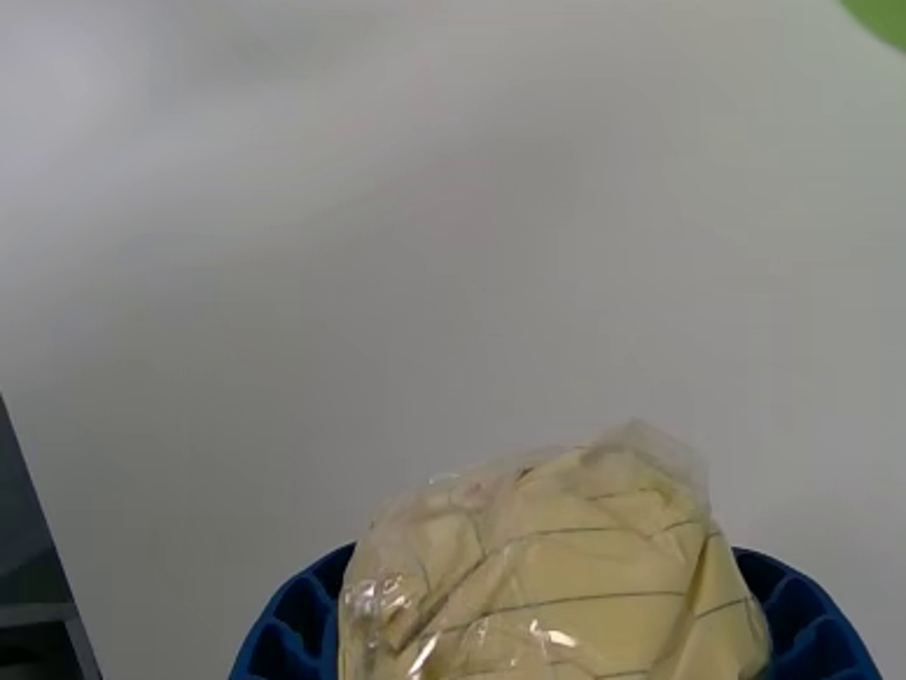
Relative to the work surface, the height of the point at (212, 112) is 0.0in.
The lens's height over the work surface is 12.5in.
